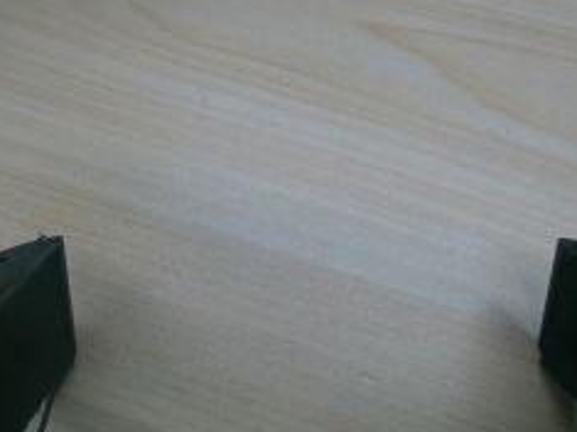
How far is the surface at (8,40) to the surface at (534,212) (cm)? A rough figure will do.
I'd say 13 centimeters.
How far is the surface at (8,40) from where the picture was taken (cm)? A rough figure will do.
Close to 14 centimeters.
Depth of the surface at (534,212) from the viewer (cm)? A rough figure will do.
Roughly 12 centimeters.
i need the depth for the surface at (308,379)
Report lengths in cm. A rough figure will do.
That's 10 centimeters.
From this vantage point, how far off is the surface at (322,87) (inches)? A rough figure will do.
It's 5 inches away.
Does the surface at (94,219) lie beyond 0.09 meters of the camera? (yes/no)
Yes.
